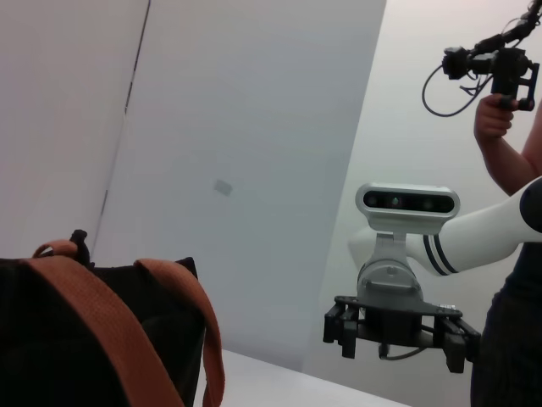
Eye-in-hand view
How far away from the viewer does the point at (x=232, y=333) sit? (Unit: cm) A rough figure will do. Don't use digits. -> ninety centimetres
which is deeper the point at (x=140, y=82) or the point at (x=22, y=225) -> the point at (x=140, y=82)
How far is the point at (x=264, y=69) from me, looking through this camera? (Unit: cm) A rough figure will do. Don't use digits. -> ninety centimetres
